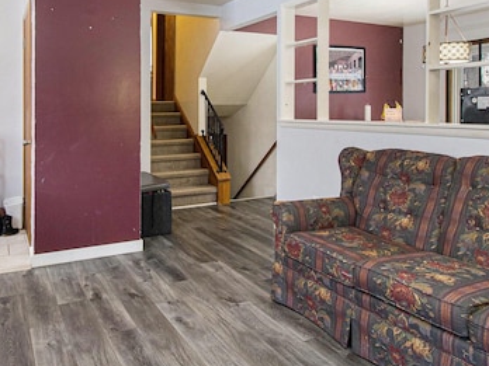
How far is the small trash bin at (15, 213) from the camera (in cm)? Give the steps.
Opposite edges: (13, 196), (13, 229)
Actual size ≈ 34.8 cm
Size in the image = 229 - 196 = 33 px
Focal length ≈ 440 px
Depth = focal length · actual size / size in the image = 440 · 34.8 / 33 = 464.0 cm
